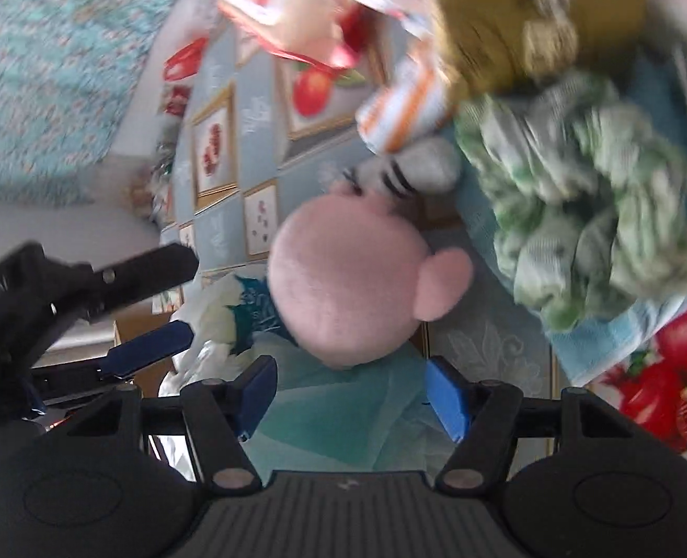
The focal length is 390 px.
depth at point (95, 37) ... 114.7 centimeters
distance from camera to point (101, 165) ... 164.9 centimeters
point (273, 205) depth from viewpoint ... 25.9 centimeters
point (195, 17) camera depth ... 116.5 centimeters
